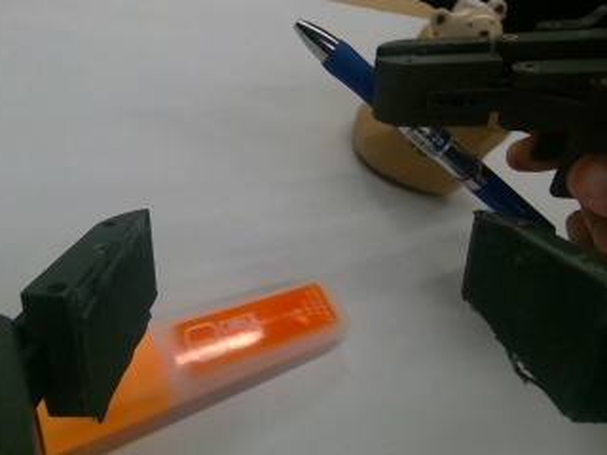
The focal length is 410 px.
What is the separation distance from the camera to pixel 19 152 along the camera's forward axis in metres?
0.167

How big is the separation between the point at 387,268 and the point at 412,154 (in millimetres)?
73

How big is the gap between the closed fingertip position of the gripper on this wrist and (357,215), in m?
0.127

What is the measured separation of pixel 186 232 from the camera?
0.179 meters

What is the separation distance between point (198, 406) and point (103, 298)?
0.275 ft

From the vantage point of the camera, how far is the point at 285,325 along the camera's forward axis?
153 millimetres

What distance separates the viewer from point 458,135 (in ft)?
0.770

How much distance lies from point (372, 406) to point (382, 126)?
0.156 m

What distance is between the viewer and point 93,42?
0.232m

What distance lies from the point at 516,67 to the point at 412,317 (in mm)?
118

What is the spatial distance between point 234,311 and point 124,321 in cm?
7.0

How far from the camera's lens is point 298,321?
6.17 inches

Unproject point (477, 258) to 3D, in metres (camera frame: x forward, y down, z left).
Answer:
(0.097, 0.007, -0.039)

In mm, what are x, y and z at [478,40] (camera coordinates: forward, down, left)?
(150, -66, -61)

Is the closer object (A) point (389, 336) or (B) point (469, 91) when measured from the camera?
(B) point (469, 91)

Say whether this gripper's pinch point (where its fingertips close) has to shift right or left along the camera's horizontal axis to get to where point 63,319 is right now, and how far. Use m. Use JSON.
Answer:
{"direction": "left", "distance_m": 0.037}

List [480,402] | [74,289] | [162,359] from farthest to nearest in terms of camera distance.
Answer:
[480,402] → [162,359] → [74,289]

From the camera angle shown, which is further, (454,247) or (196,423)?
(454,247)

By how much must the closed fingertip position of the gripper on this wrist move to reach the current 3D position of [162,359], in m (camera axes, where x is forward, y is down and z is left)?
(0.012, 0.039, 0.044)

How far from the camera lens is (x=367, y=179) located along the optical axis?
26.0 centimetres

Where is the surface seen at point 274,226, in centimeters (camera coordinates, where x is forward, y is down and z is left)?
(20.3, 0.0, 1.5)

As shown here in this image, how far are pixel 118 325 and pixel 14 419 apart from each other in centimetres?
3.2

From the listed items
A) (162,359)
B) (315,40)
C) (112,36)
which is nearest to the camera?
(162,359)

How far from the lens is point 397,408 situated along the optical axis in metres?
0.171

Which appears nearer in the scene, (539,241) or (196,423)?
(539,241)

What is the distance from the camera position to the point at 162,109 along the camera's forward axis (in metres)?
0.221

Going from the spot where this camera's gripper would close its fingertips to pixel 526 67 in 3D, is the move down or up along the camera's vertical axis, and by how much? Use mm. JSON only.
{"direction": "up", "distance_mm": 52}
